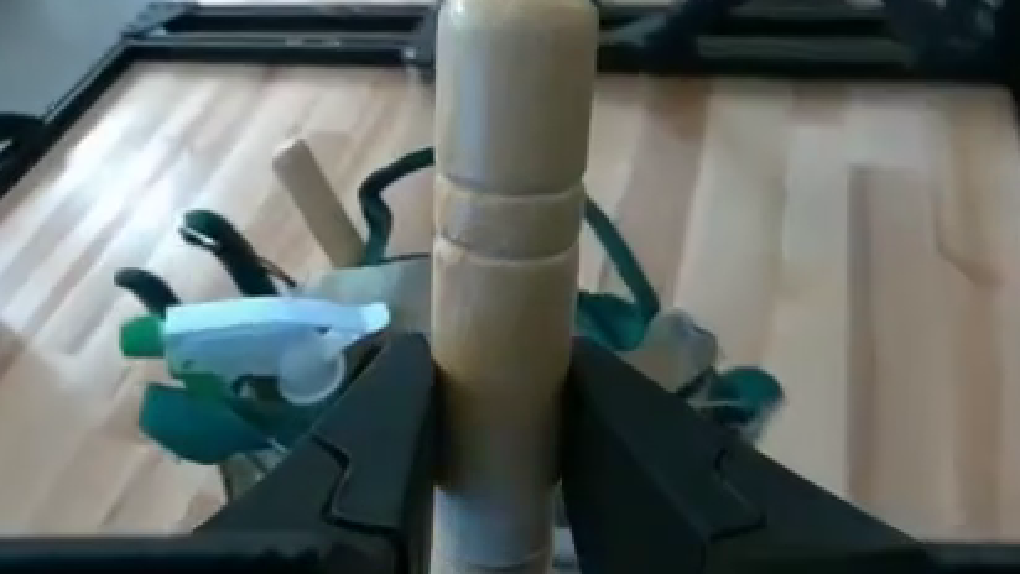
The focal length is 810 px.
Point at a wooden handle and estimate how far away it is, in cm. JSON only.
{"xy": [518, 30], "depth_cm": 8.2}
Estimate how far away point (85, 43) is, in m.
2.796
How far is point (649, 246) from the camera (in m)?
0.496
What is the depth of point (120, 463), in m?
0.458
